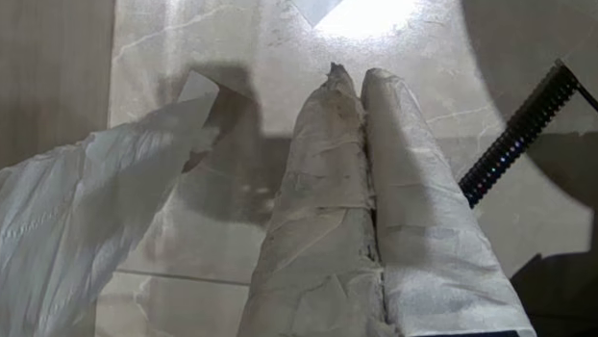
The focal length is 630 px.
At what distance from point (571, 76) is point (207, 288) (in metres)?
0.383

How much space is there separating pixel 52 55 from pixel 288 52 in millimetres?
202

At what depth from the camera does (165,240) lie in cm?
58.6

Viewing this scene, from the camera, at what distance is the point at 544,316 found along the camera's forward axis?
59.5 centimetres

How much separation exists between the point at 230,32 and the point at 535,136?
28.9 cm

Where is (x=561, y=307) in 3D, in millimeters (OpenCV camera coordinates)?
(245, 129, 594)

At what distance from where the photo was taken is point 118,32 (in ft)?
1.818

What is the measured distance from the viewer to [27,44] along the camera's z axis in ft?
1.328

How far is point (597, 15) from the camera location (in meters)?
0.545

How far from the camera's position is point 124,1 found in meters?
0.548

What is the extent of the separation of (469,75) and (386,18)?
3.55 inches

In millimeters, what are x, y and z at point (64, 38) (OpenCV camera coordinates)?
(-174, -96, 460)

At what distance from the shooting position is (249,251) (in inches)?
23.10

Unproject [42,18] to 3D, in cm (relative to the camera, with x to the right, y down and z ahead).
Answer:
(-17.5, -10.2, 42.1)

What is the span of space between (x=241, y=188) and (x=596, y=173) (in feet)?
1.058

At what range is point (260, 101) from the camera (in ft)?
1.847

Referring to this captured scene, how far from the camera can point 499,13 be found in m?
0.545

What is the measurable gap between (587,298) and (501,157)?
16.1 centimetres
